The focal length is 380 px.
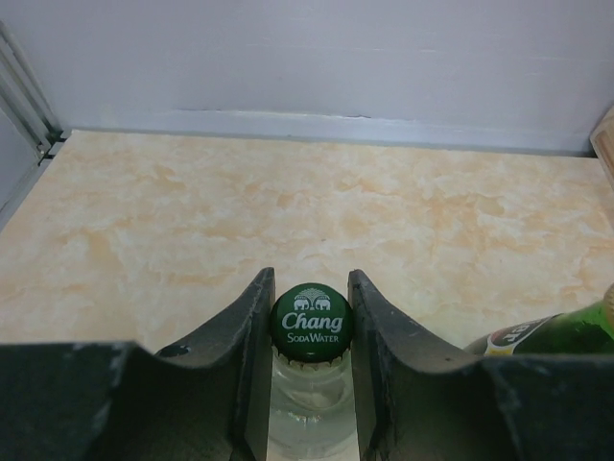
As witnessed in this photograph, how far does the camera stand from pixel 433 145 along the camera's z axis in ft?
1.432

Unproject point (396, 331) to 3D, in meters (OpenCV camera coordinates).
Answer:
(0.019, 0.022, 0.083)

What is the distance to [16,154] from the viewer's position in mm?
422

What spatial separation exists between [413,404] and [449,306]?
29.3 cm

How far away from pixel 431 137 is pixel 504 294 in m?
0.211

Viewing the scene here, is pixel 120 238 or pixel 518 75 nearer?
pixel 120 238

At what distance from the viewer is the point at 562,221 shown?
0.355 m

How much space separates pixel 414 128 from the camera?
17.41 inches

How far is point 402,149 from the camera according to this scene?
417 mm

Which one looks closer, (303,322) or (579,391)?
(579,391)

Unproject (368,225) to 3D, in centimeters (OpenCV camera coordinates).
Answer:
(5.3, -0.6, 35.2)

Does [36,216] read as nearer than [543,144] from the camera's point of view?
Yes

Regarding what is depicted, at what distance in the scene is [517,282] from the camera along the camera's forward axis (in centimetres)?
31.5

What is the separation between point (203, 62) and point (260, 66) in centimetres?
6.1

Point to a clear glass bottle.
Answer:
[309,403]

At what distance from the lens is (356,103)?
0.431 m

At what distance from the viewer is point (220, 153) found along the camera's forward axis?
0.412 m

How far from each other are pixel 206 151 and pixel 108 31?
15.2 cm
